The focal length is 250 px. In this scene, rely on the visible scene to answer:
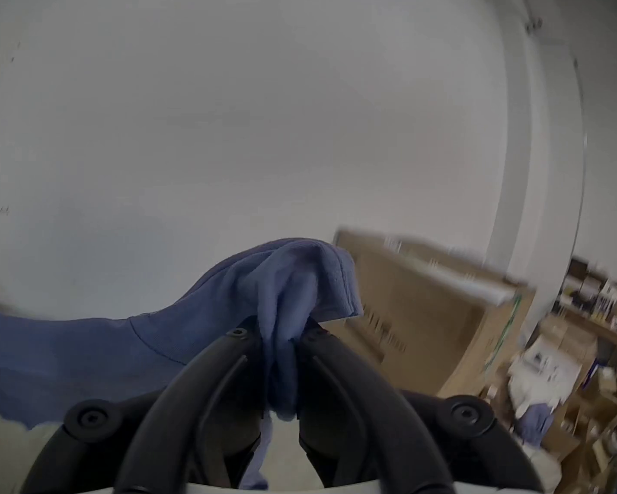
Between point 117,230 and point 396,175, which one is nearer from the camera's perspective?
point 117,230

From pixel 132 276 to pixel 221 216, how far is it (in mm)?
373

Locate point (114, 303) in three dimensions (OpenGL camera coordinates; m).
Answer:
(-0.668, -0.223, -0.672)

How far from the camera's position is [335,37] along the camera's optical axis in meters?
0.657

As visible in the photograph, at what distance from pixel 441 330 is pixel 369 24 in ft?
3.474

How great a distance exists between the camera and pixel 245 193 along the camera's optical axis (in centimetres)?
73.5

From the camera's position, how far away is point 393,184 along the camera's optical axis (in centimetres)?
92.8

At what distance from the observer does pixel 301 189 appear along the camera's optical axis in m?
0.800

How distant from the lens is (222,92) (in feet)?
1.972

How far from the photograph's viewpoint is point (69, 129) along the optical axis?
1.422 feet

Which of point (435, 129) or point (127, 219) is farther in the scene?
point (435, 129)

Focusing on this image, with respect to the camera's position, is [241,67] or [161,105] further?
[241,67]

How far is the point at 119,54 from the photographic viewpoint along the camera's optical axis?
420 mm

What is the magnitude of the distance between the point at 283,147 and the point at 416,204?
24.82 inches

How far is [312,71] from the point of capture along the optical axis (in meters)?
0.675

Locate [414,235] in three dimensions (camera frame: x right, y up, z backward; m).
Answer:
(0.482, 0.044, -1.056)

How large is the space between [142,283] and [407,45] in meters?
1.396

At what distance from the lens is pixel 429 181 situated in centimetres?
99.6

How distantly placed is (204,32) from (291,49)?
0.288m

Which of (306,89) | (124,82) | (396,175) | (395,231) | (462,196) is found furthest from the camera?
(462,196)

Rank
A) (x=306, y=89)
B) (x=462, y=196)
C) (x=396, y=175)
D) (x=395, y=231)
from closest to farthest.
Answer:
(x=306, y=89) < (x=396, y=175) < (x=395, y=231) < (x=462, y=196)

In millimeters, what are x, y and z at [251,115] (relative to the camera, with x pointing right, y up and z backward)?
(-167, 398, -659)

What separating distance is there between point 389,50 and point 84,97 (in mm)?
1117
